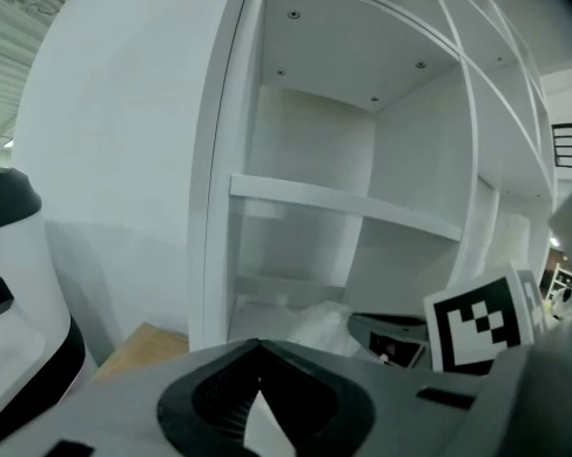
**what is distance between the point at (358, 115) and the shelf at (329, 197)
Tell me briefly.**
roughly 14 inches

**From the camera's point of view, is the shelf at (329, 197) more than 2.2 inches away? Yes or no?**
yes

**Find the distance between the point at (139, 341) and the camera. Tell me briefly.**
It's 11 inches away.

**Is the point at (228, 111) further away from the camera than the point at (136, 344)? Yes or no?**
no

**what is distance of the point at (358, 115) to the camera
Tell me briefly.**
The point at (358, 115) sits about 15 inches away.

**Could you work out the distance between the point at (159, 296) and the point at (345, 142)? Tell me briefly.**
23 inches

